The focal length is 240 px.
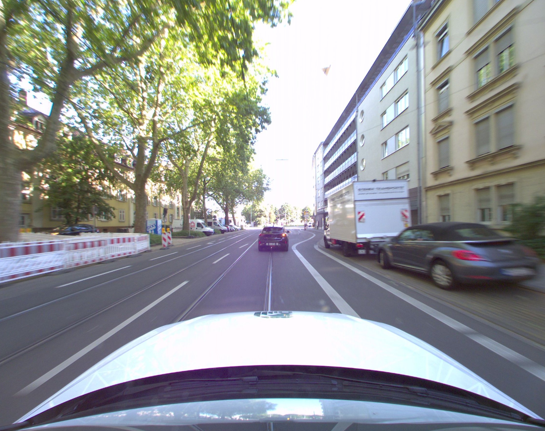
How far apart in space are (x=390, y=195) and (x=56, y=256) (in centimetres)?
1358

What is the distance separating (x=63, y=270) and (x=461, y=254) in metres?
11.6

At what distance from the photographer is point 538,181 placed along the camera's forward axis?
948cm

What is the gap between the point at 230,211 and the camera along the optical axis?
69786 millimetres

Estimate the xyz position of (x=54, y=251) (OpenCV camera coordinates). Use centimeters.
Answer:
(-742, 120, 789)

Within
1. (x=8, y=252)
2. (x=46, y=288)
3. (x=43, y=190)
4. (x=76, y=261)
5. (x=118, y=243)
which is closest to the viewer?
(x=46, y=288)

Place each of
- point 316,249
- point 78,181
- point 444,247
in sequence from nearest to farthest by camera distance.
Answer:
point 444,247, point 316,249, point 78,181

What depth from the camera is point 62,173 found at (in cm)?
2505

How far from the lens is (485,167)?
11781mm

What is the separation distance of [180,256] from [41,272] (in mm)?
4973

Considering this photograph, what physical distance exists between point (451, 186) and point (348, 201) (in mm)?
8418

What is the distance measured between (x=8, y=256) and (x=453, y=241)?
11445 mm

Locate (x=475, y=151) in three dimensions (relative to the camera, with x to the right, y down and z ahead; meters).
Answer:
(10.52, -3.27, 12.41)

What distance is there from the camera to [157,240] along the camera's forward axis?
18580mm

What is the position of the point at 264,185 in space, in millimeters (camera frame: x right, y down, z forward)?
(-2051, -7484, 60858)

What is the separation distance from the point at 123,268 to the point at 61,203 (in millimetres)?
22528

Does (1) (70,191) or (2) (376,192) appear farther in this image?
(1) (70,191)

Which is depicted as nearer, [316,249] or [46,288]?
[46,288]

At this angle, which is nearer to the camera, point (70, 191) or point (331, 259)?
point (331, 259)

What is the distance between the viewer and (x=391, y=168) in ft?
68.5

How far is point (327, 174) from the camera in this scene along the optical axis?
47907 millimetres

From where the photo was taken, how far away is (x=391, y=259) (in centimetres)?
740

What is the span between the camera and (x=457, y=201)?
13.5 metres
